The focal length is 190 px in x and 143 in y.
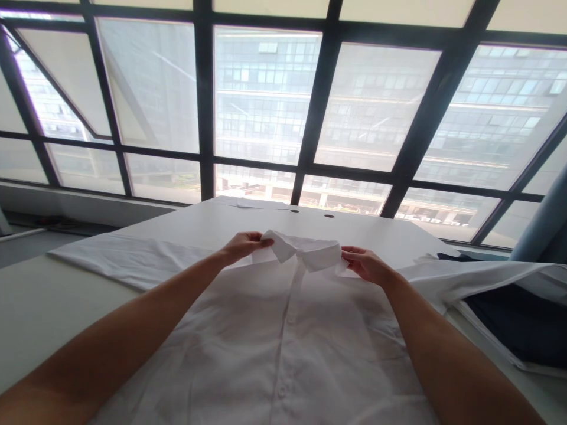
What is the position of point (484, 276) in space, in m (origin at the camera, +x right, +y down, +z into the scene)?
(0.453, 0.191, 0.398)

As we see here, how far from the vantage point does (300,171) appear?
1.542m

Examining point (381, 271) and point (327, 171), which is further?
point (327, 171)

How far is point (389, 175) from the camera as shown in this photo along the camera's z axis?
1482mm

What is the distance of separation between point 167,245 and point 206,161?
54.49 inches

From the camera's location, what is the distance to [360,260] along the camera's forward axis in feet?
1.284

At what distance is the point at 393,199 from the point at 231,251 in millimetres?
1512

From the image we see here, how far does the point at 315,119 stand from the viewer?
1.369 m

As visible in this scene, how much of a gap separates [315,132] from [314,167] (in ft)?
1.083

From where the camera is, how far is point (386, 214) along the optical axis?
1.532 m

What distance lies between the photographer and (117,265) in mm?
451

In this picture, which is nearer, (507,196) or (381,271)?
(381,271)

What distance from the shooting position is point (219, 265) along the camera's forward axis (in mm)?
353

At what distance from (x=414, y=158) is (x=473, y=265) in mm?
1296

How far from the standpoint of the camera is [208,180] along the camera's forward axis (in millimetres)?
1785

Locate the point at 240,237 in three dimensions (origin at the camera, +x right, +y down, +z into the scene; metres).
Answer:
(-0.093, 0.072, 0.419)

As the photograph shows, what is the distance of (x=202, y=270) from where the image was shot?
0.323m

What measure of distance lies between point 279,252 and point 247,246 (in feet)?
0.242

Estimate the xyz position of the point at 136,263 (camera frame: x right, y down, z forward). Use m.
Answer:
(-0.344, 0.161, 0.462)

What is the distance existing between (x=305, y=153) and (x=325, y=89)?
56.8 cm
